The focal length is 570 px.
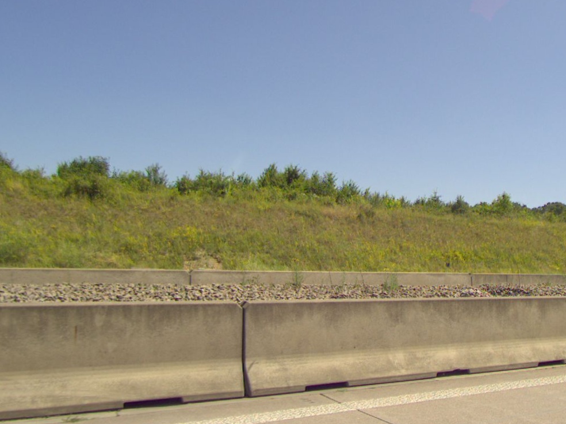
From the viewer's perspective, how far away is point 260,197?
38910 millimetres

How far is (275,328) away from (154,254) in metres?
24.9

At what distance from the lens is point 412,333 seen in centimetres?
744

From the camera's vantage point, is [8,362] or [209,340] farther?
[209,340]

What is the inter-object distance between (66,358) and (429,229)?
1536 inches

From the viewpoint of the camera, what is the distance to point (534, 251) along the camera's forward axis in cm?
4421

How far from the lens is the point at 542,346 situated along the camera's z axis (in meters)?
8.39

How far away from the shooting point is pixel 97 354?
579 centimetres

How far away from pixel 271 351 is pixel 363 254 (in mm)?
29881

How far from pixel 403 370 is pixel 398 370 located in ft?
0.25

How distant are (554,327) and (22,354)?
24.5 ft

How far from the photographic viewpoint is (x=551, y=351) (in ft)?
27.6

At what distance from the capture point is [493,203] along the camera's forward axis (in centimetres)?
5198

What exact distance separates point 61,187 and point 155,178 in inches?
250

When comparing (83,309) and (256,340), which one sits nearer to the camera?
(83,309)

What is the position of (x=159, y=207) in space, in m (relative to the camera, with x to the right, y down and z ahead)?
(-7.19, -0.24, 34.06)

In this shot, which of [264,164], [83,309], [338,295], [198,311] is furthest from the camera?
[264,164]

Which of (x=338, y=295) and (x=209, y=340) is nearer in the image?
(x=209, y=340)

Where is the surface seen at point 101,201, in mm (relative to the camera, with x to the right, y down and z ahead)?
(-10065, -501, 32816)

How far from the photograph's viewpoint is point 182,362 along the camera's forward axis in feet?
20.0

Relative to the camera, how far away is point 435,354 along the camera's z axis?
7478mm

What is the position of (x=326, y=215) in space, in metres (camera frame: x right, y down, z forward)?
(3.07, 0.21, 39.61)

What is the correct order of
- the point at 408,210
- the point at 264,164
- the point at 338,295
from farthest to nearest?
1. the point at 264,164
2. the point at 408,210
3. the point at 338,295
